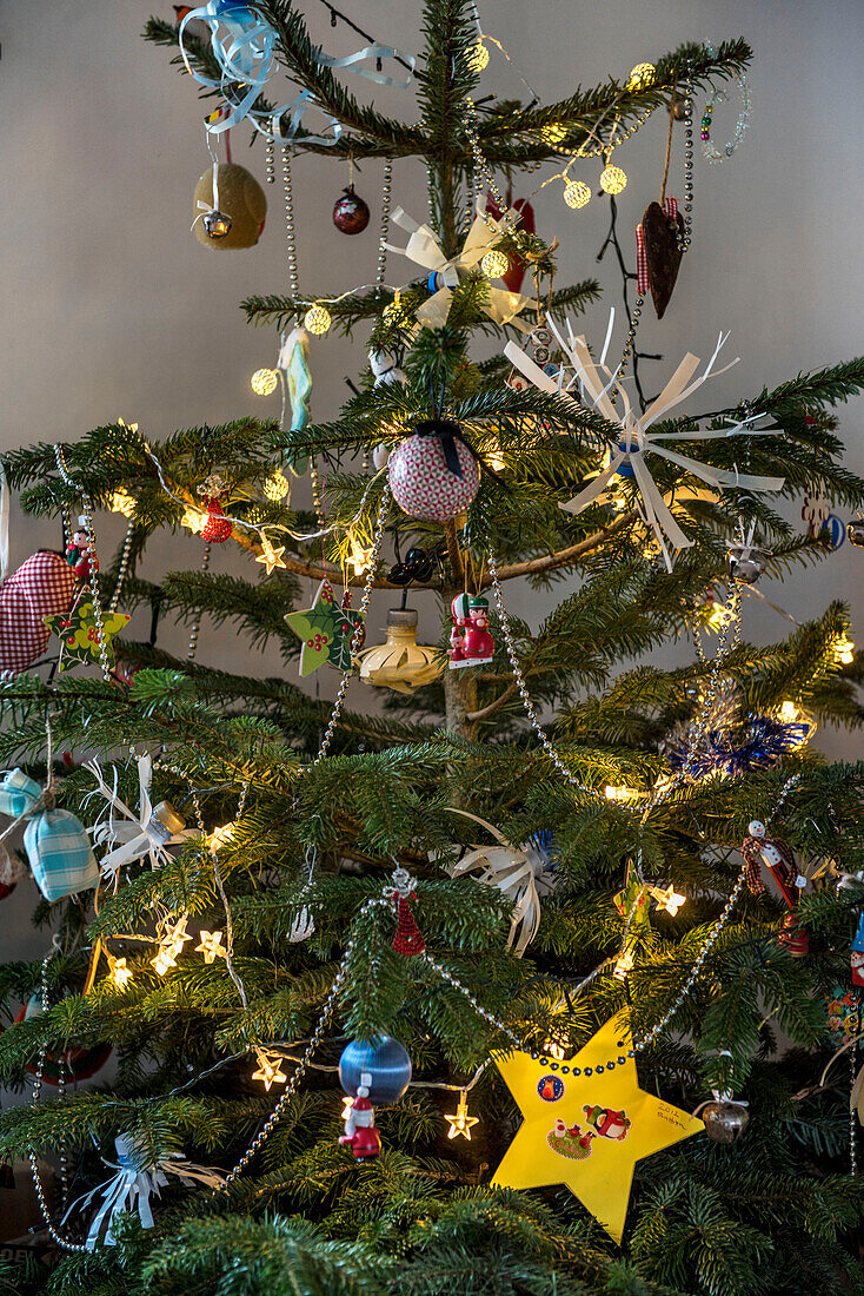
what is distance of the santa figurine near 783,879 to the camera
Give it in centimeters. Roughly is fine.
It's about 97cm away.
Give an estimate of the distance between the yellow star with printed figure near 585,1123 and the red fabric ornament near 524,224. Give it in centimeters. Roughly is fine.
Roughly 69cm in a straight line.
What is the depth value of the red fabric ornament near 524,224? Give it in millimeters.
I'd say 1217mm.
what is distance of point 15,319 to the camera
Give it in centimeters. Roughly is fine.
Estimated at 146cm.
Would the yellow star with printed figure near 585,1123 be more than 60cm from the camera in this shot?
Yes
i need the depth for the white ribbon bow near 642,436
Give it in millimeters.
936mm from the camera.
